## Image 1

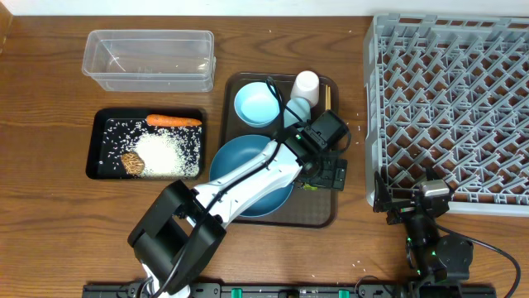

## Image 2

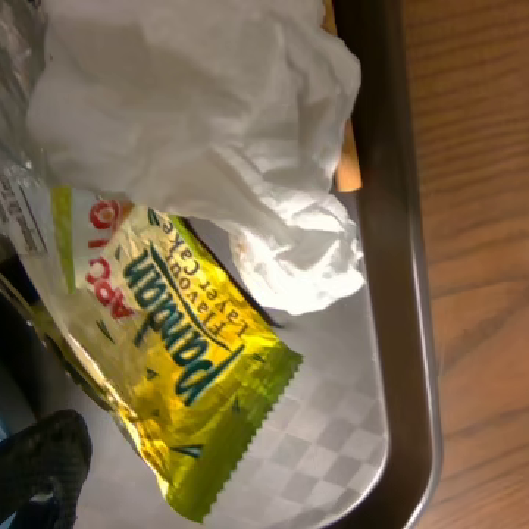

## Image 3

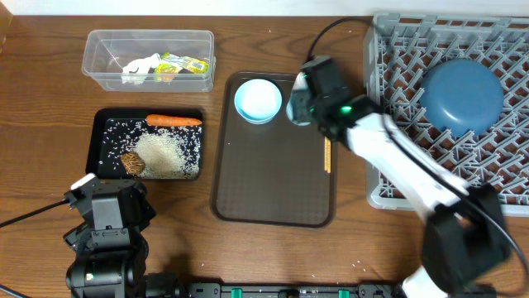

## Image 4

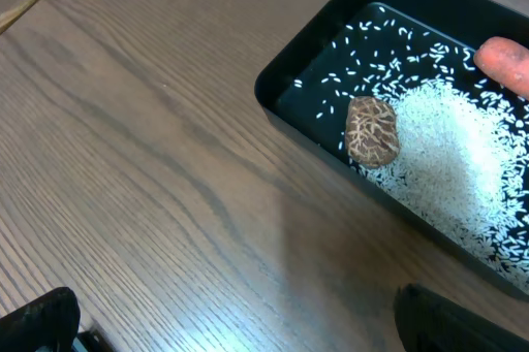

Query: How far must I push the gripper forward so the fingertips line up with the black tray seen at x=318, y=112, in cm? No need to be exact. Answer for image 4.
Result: 23cm
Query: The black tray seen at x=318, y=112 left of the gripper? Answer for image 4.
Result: No
